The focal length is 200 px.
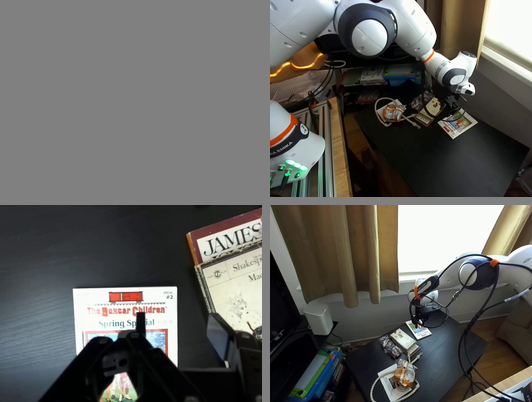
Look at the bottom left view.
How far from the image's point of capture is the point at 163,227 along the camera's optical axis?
0.262 m

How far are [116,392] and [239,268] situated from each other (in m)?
0.230

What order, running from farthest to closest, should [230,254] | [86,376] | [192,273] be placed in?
[192,273]
[230,254]
[86,376]

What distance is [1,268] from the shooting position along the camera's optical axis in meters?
0.267

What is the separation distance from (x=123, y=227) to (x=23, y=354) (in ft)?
0.710

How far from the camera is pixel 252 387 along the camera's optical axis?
0.237ft

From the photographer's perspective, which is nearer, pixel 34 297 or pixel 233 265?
pixel 233 265

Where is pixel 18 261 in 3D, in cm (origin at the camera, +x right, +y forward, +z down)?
(-14.5, 26.6, -5.4)

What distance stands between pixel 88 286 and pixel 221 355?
188mm

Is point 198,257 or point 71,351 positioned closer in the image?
point 198,257

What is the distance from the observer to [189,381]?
0.077 m

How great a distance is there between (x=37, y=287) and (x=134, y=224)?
152 mm

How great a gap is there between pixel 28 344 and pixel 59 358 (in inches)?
1.75

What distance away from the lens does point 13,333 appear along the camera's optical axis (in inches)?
10.84

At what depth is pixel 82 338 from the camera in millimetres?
272

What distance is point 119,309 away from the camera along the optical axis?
270mm

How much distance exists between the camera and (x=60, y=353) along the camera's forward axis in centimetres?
27.8

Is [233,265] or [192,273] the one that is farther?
[192,273]

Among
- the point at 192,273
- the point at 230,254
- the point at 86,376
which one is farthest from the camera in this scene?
the point at 192,273

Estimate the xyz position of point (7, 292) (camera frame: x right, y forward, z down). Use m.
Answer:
(-0.162, 0.270, -0.014)

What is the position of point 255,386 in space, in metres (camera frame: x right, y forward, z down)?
(0.046, 0.073, 0.031)

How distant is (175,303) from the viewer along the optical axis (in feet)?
0.886

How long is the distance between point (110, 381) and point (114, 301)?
0.156 meters
